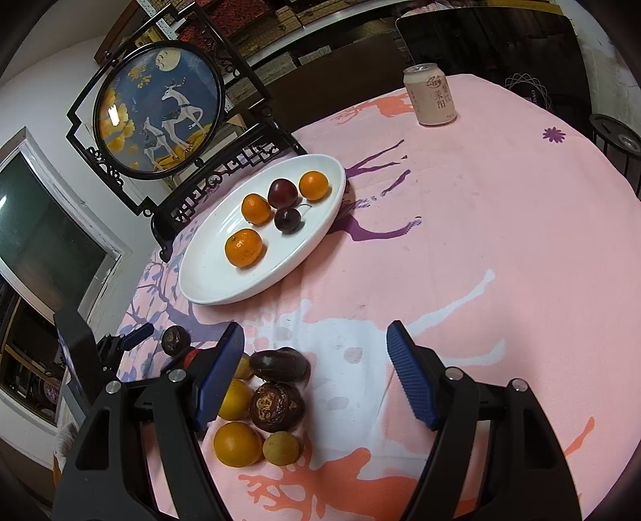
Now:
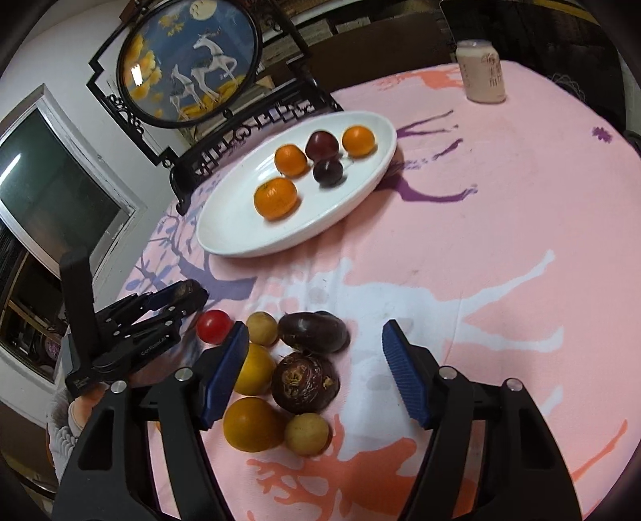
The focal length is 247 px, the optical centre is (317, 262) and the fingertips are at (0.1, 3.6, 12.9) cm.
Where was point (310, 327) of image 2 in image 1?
[272, 362]
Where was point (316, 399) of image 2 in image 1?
[284, 420]
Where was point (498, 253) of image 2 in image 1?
[438, 280]
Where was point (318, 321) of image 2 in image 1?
[279, 357]
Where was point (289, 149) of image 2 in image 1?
[253, 199]
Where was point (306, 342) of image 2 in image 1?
[271, 374]
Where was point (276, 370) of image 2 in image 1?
[252, 399]
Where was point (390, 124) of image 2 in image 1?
[340, 165]
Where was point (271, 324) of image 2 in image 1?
[246, 361]
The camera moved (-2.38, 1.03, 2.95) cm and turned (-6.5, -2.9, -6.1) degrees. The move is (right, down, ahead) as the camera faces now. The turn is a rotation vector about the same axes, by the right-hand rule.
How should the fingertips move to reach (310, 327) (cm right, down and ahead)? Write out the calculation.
Same point in image 1: (272, 362)
Lens distortion: too large to triangulate
Depth by eye ≈ 13.3 cm
Right of the camera = (x − centre x) × depth ÷ focal length = (310 − 317) × 13.3 ÷ 247 = -0.4 cm
Down from the camera = (y − centre y) × depth ÷ focal length = (327 − 262) × 13.3 ÷ 247 = 3.5 cm
From the fingertips = (right, down, depth) − fingertips = (-0.4, 3.5, 13.3) − (0.1, 3.6, 12.9) = (-0.5, -0.1, 0.4) cm
If I closed now, would that point be between the fingertips? yes
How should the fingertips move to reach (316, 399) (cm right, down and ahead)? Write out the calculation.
Same point in image 1: (284, 420)
Lens distortion: too large to triangulate
Depth by eye ≈ 12.1 cm
Right of the camera ≈ -0.1 cm
Down from the camera ≈ 7.6 cm
From the fingertips = (right, down, depth) − fingertips = (-0.1, 7.6, 12.1) − (0.1, 3.6, 12.9) = (-0.2, 4.0, -0.8) cm
If I closed now, would that point be between the fingertips? no
